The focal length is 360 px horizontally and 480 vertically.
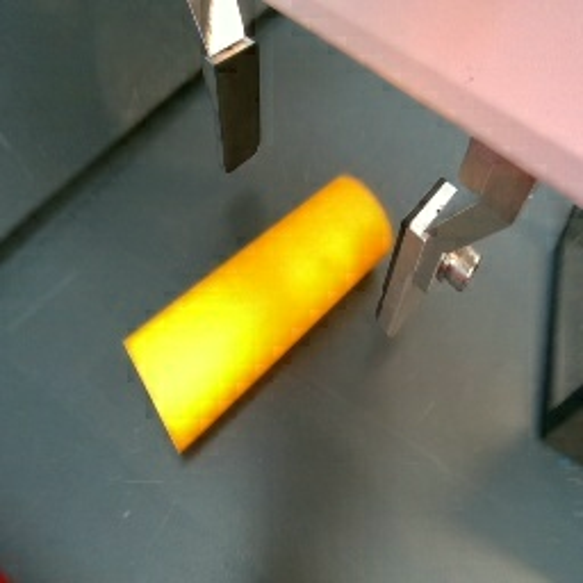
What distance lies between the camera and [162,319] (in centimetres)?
11.4

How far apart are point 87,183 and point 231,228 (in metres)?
0.075

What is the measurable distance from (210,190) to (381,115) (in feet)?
0.358

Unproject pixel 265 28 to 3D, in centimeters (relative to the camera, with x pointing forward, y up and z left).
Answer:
(25.8, 14.5, 1.4)

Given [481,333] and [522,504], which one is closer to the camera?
[522,504]

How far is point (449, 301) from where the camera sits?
14.9 cm

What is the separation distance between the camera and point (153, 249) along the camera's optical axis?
157mm

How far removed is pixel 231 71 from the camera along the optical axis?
129 millimetres

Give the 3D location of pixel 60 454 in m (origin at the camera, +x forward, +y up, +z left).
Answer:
(0.115, -0.039, 0.073)

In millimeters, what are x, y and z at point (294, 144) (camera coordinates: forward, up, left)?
(195, 61, -6)

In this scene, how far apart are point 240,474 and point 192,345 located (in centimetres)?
3.5

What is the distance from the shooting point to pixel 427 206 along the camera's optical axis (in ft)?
0.362

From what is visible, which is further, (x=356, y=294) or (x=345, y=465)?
(x=356, y=294)

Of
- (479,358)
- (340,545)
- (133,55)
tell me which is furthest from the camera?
(133,55)

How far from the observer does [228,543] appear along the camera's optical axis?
0.345ft

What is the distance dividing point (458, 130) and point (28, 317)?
229 mm

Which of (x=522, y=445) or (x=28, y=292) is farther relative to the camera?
(x=28, y=292)

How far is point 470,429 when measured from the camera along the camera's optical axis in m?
0.124

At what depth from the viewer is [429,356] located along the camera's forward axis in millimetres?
137

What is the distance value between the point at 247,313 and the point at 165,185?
0.292 feet

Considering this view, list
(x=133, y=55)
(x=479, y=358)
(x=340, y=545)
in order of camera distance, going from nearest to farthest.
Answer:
(x=340, y=545) < (x=479, y=358) < (x=133, y=55)

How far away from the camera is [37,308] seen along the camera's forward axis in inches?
5.55

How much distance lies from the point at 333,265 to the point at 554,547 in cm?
9.5
